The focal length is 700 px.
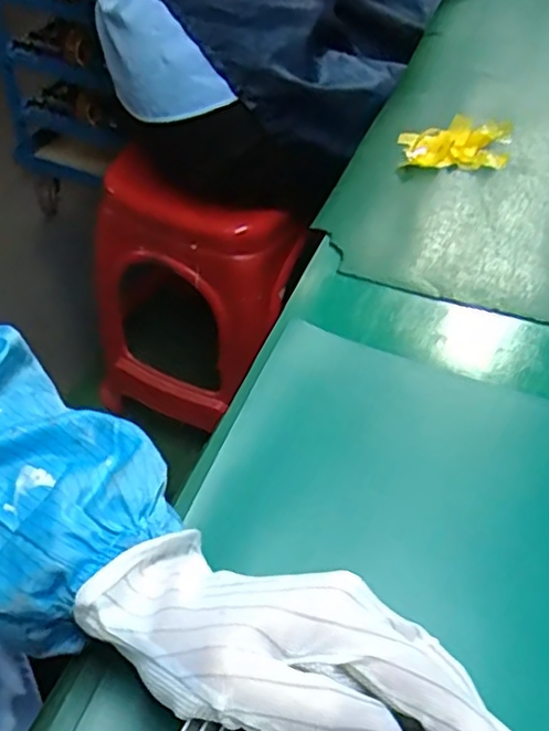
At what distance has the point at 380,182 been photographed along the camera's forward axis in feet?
1.802

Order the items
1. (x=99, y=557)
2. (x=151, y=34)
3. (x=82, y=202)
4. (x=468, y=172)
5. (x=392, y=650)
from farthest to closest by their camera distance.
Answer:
(x=82, y=202) > (x=151, y=34) > (x=468, y=172) > (x=99, y=557) > (x=392, y=650)

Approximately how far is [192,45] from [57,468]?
62.7cm

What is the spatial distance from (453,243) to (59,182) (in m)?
1.361

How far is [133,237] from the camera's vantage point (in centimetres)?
101.5

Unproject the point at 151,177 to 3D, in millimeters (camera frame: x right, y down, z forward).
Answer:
(-173, -263, 1004)

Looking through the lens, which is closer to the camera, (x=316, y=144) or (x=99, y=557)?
(x=99, y=557)

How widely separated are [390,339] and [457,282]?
0.071m

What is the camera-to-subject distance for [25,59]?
5.031 feet

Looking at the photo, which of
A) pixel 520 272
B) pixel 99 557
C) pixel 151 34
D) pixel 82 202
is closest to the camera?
pixel 99 557

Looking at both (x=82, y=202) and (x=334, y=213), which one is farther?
(x=82, y=202)

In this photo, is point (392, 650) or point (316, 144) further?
point (316, 144)

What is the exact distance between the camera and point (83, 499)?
0.277 meters

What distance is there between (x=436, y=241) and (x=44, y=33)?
128.1cm

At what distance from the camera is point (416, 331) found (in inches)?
17.39

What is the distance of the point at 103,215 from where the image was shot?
1.023 meters

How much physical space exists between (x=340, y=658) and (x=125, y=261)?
0.895 metres

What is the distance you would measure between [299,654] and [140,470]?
109 millimetres

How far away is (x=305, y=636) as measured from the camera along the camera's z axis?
0.725 feet

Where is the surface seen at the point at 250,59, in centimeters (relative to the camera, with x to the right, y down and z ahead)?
(-2.7, -32.6, 77.7)

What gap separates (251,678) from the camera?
0.203 metres

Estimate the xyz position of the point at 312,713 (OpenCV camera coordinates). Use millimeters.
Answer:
(11, 104, 200)

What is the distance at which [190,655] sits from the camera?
0.215 m
